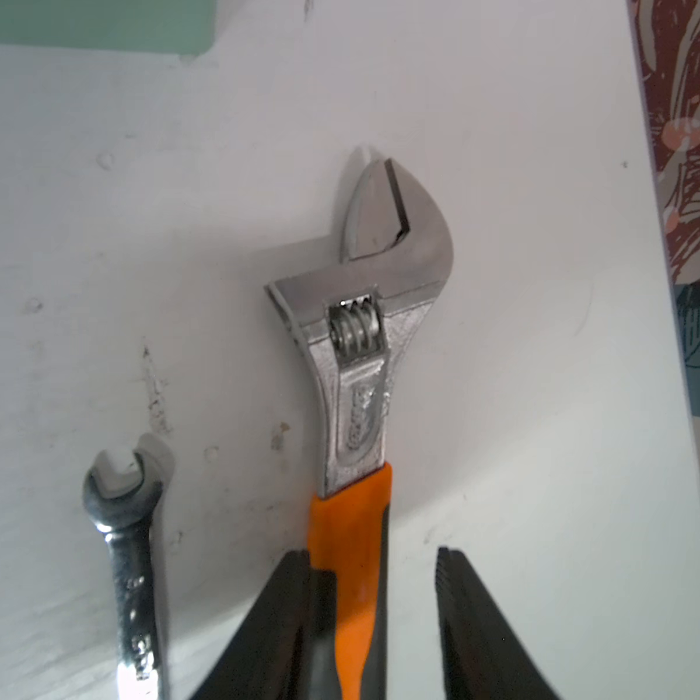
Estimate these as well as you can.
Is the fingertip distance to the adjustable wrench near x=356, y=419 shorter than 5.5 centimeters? Yes
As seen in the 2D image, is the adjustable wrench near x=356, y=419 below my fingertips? No
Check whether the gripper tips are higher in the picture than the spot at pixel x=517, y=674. Yes
